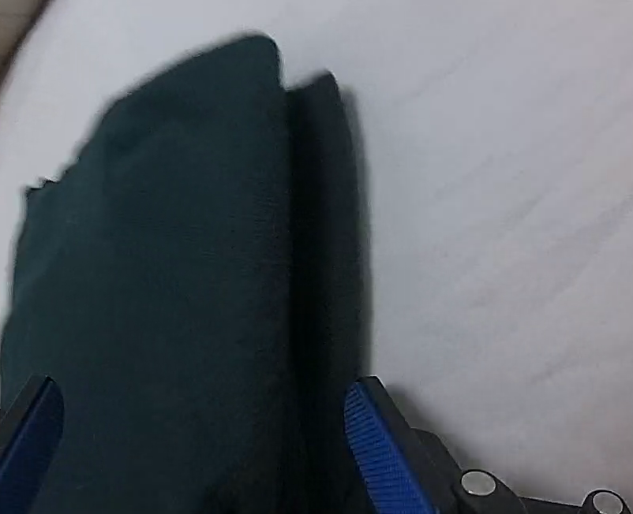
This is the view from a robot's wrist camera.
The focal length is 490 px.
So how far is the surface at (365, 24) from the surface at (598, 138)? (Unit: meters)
Straight line: 0.090 meters.
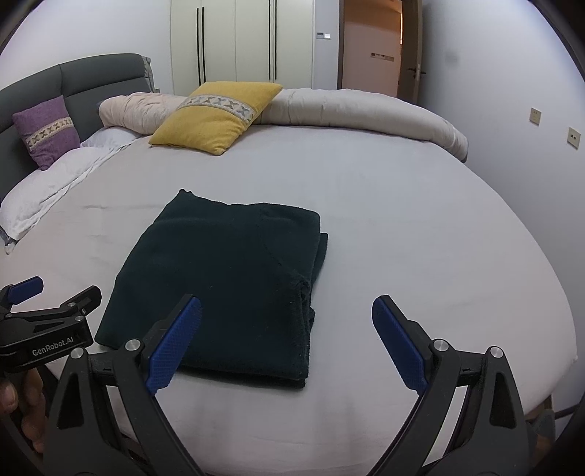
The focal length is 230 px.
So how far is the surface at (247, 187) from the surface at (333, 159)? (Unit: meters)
Straight line: 0.247 meters.
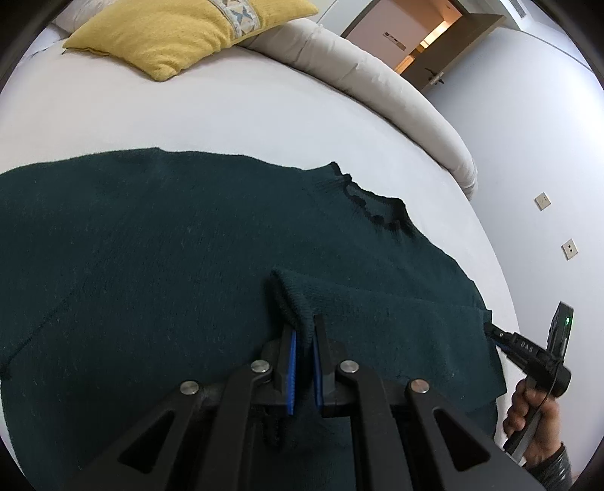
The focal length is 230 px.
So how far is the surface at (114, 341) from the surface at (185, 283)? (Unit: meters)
Straight line: 0.047 meters.
